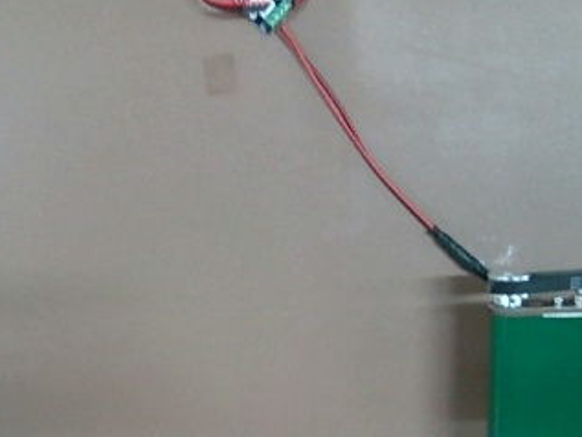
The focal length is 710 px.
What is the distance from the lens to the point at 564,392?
0.51 m

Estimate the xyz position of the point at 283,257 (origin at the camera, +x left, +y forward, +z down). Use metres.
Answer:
(0.007, 0.561, 0.031)

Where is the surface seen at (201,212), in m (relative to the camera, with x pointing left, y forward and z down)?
(0.071, 0.554, -0.005)

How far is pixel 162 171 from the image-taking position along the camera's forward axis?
1.804 feet

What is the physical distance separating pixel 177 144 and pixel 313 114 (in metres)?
0.11

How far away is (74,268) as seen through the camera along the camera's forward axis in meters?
0.55

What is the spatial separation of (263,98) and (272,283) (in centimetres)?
14.3

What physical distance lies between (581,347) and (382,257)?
0.495ft

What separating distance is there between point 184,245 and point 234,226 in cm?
4.1

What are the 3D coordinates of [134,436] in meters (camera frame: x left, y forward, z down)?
(0.128, 0.561, 0.179)

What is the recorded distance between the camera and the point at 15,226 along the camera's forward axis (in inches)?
21.40

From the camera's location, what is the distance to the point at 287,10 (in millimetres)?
543

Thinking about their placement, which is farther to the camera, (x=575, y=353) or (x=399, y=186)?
(x=399, y=186)

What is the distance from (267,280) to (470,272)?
6.19 inches

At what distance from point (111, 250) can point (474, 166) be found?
28.6 cm

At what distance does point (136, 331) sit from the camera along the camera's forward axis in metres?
0.56

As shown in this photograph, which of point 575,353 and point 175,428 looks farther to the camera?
point 175,428

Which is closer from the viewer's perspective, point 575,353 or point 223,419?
point 575,353

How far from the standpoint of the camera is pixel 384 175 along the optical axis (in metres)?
0.56

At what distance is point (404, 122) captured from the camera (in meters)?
0.56

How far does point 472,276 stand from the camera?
57.3cm
